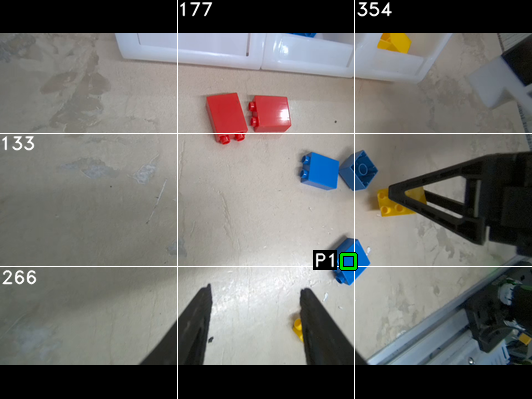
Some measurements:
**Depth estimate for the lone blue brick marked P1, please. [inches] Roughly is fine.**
8 inches

